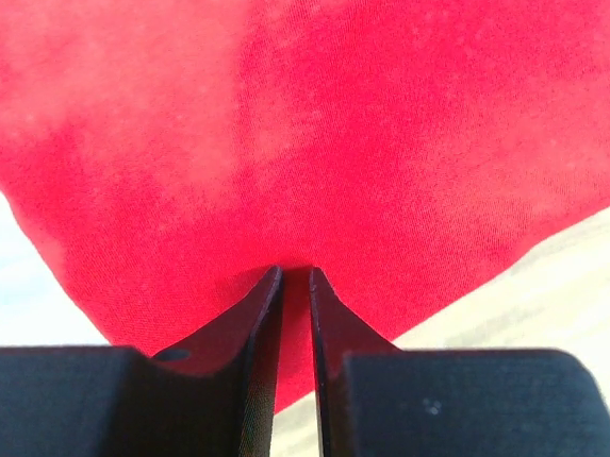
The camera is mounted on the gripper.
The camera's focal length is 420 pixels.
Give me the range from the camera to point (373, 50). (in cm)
13.7 cm
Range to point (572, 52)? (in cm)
14.7 cm
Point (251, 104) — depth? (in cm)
13.4 cm
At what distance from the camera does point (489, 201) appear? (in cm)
15.3 cm
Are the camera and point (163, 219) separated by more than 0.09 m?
Yes
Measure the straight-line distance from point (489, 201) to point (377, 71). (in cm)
6.3 cm
